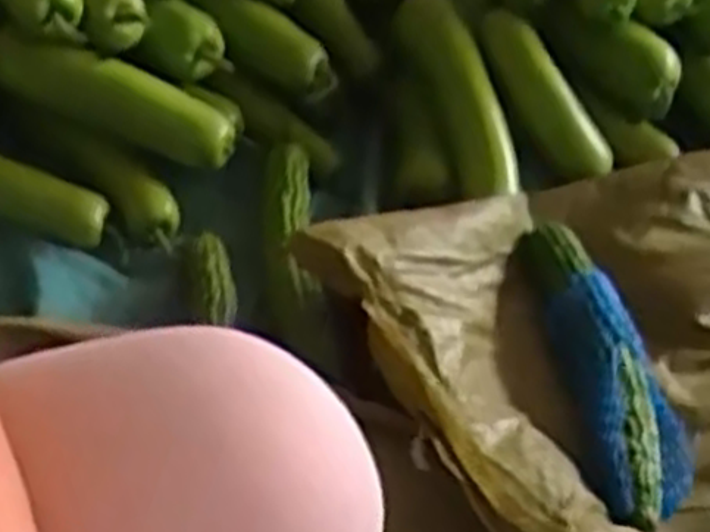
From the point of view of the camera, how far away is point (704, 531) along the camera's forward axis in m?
0.843

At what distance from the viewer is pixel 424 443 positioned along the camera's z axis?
764 mm

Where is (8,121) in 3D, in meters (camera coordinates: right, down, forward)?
(-0.315, -0.132, 0.972)

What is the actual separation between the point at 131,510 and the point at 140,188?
2.155ft

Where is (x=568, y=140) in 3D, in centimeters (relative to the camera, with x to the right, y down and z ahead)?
(21.4, -12.6, 108.0)

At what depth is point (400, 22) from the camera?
1.093 meters

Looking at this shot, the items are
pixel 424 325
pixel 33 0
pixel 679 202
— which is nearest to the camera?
pixel 424 325

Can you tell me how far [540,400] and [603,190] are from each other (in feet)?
0.986

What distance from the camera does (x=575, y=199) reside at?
1.078 meters

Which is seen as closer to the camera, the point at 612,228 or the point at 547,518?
the point at 547,518

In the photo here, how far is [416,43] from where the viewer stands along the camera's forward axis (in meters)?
1.071

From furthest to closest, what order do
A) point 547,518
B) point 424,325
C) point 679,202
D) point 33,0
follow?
point 679,202 > point 33,0 > point 424,325 > point 547,518

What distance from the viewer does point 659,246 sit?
101.2 centimetres

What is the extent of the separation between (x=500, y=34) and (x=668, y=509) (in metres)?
0.476

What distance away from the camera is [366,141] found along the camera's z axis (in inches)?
45.31

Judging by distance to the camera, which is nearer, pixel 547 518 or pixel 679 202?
pixel 547 518

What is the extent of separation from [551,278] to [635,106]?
0.279 m

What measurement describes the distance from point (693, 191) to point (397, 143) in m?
0.299

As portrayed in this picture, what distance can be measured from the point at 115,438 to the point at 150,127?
648 millimetres

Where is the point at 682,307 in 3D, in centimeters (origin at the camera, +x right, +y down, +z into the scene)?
(30.2, 3.9, 99.2)

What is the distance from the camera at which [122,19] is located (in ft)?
3.145

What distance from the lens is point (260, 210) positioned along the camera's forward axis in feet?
3.334

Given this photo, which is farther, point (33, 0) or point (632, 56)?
point (632, 56)
